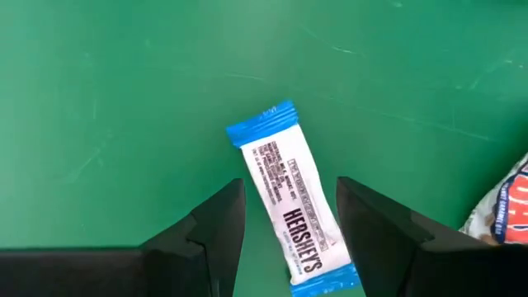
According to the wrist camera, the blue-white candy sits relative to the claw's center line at 0.016m down.
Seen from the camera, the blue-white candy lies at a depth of 0.129m.
